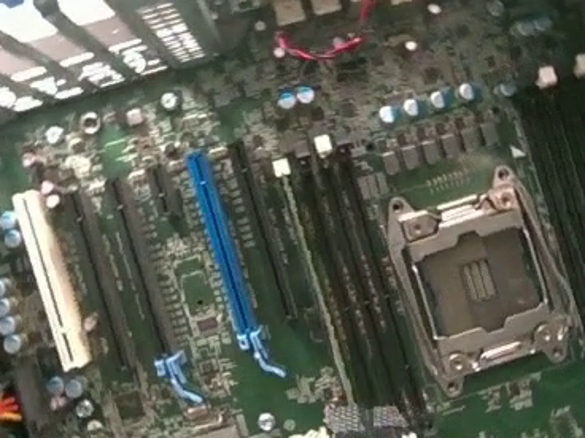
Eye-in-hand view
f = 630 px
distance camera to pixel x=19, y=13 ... 0.207 m.
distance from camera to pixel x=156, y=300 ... 0.309 m.
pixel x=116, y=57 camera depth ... 0.271 m.
